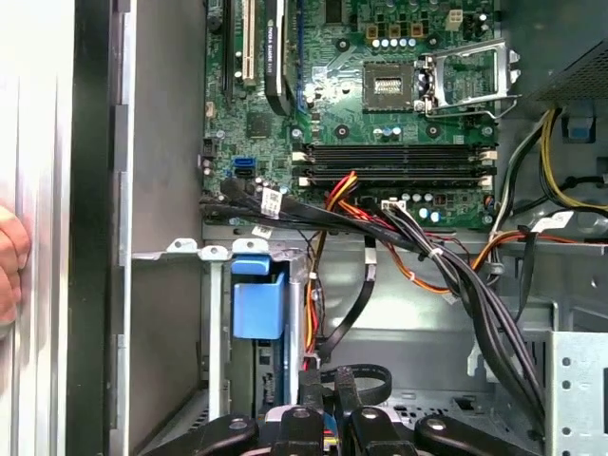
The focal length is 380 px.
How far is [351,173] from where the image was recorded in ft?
0.840

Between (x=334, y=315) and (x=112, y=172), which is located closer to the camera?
(x=112, y=172)

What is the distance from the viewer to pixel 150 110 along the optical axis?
0.234 metres

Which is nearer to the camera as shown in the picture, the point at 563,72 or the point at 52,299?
the point at 563,72

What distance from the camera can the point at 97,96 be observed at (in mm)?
171

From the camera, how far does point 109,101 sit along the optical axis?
0.172 m

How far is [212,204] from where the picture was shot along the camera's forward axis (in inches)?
11.17

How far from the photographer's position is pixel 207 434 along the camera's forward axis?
97 millimetres

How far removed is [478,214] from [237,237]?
0.203m

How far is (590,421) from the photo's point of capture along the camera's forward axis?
161 millimetres

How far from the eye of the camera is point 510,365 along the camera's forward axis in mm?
198

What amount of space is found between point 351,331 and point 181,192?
183 mm

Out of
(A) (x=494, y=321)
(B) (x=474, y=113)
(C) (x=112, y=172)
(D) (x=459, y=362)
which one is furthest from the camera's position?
(D) (x=459, y=362)

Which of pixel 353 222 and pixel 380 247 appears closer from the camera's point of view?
pixel 353 222

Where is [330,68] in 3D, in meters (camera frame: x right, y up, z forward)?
(0.024, 0.138, 0.318)

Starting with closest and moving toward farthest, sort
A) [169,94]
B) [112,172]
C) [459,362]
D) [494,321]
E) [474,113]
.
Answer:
[112,172]
[494,321]
[169,94]
[474,113]
[459,362]

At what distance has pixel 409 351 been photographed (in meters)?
0.325

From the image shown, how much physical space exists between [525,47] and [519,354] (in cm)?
21.5

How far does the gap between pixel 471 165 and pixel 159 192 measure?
23.7 cm

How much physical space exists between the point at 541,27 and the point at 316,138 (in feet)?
0.568

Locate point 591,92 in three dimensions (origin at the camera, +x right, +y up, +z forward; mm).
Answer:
(199, 96, 257)

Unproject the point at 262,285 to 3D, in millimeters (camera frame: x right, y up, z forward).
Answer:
(-19, -25, 179)

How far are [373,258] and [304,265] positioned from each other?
0.052 metres
